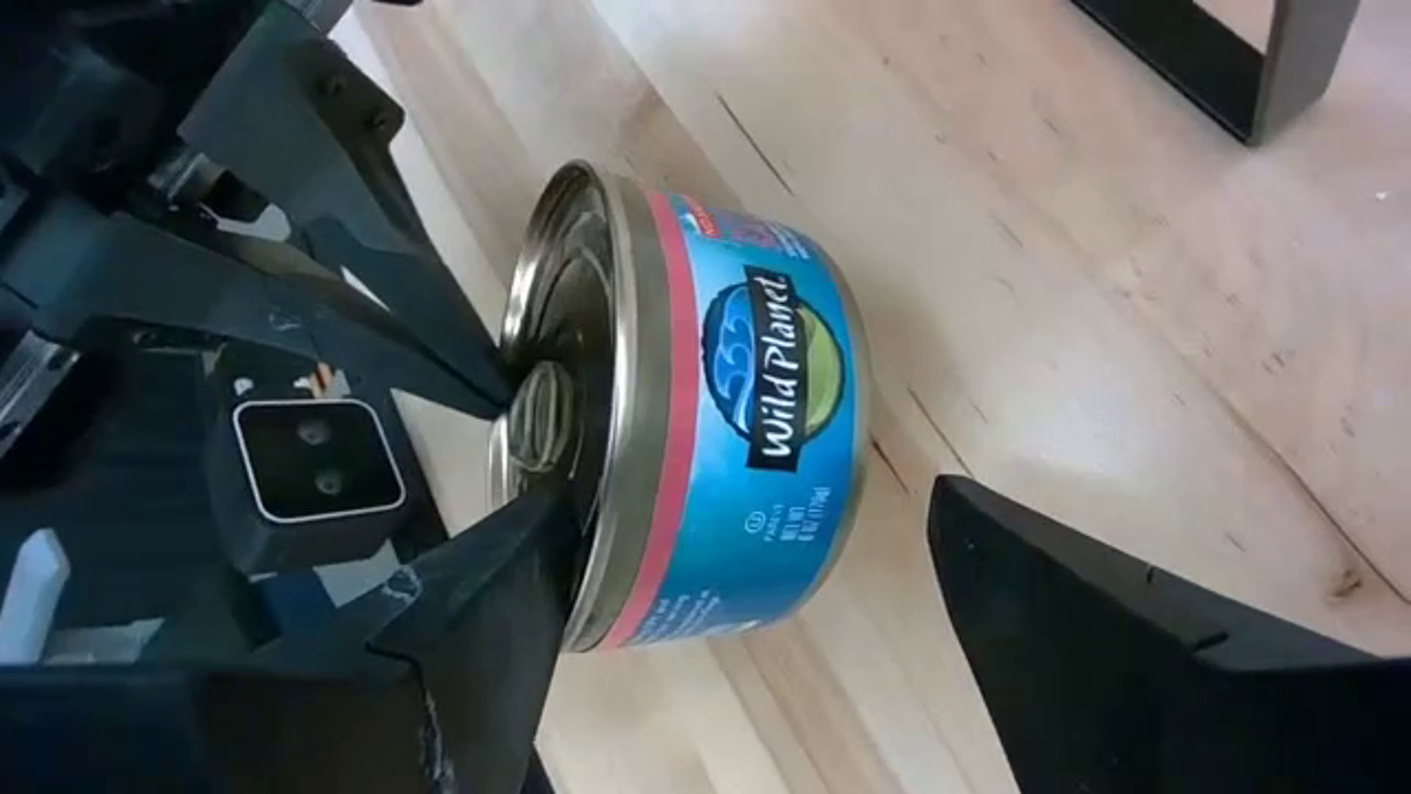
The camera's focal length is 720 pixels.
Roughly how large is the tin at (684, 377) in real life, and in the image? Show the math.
Physical size ≈ 7.0 cm
Edges: (660, 640), (701, 205)
Size in pixels = √((701 - 660)² + (640 - 205)²) = 437 px
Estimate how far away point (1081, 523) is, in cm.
12.7
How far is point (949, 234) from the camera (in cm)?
14.4
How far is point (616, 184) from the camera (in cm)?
11.3
